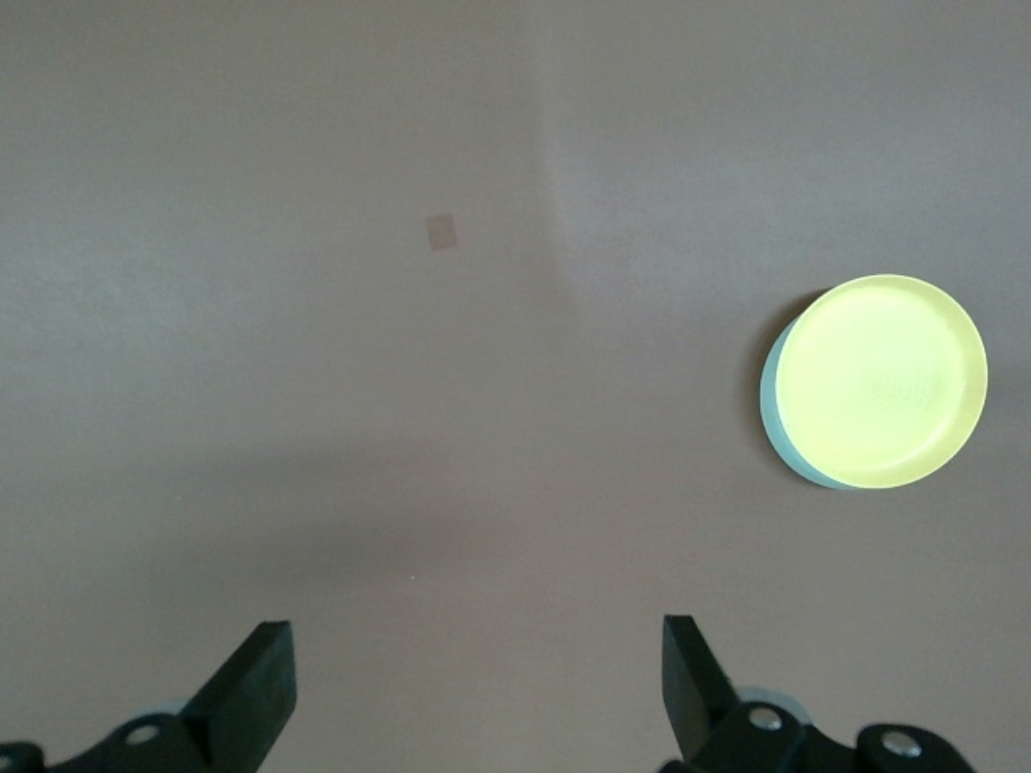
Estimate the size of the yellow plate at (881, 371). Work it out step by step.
Real span ~ 18.8 cm
Edges: (881, 276), (881, 487)
Span in the image = 487 - 276 = 211 px
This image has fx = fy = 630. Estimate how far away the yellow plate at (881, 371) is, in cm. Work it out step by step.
Distance = focal length * real span / span in the image = 630 * 18.8 / 211 = 56.1 cm
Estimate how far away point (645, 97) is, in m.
0.543
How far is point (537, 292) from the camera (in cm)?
56.0
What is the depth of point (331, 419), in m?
0.570
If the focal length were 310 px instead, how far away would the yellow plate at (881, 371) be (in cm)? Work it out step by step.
Distance = focal length * real span / span in the image = 310 * 18.8 / 211 = 27.6 cm
